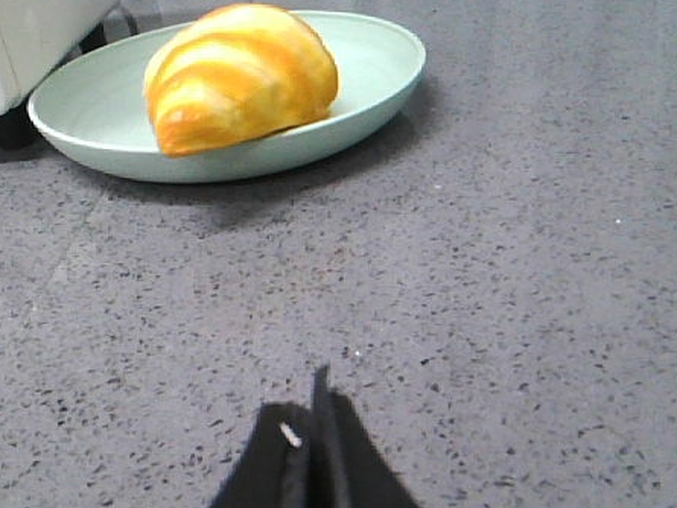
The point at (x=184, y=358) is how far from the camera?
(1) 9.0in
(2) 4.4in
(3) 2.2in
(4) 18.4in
(1) 9.0in
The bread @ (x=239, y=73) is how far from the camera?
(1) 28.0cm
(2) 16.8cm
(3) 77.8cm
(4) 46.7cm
(1) 28.0cm
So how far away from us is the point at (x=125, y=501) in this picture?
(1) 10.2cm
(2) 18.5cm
(2) 18.5cm
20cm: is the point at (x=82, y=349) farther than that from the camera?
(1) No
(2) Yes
(2) Yes
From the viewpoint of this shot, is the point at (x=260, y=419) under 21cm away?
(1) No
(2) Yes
(2) Yes
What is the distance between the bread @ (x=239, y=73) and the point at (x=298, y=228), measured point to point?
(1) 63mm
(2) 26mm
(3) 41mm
(1) 63mm
